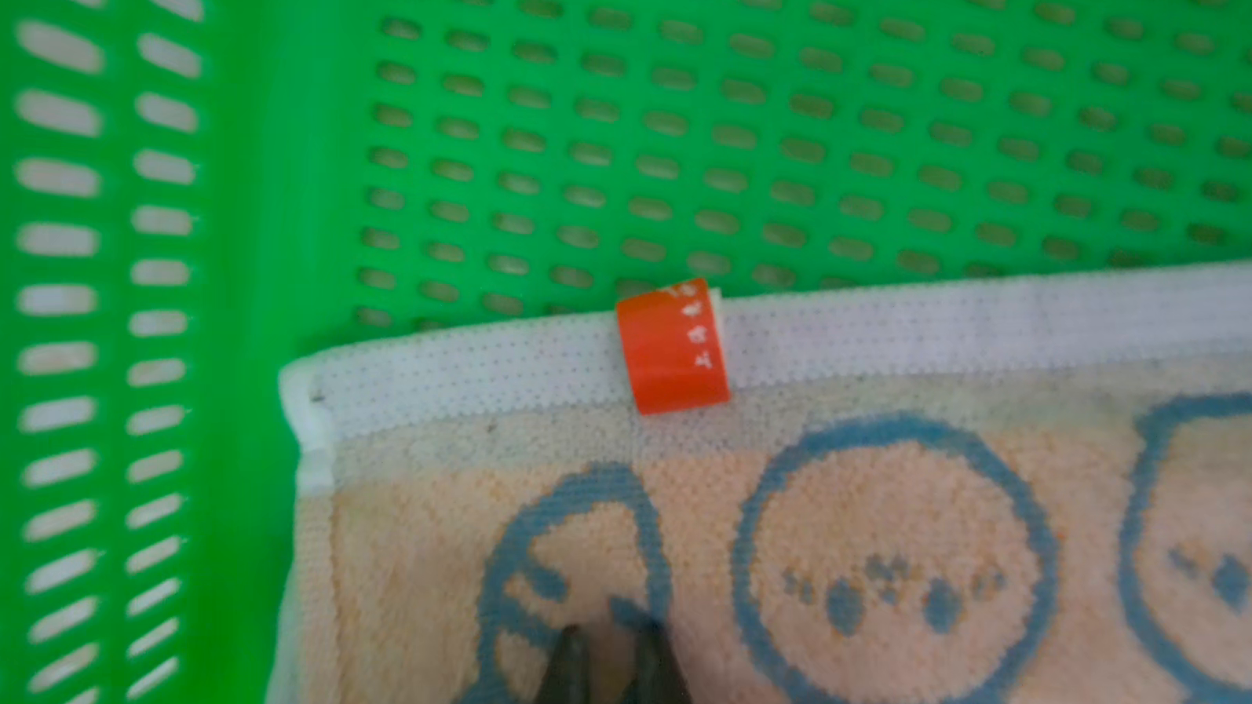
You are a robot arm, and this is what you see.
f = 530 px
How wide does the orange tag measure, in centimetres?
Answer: It measures about 1.6 cm.
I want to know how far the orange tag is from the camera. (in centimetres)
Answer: 8.6 cm.
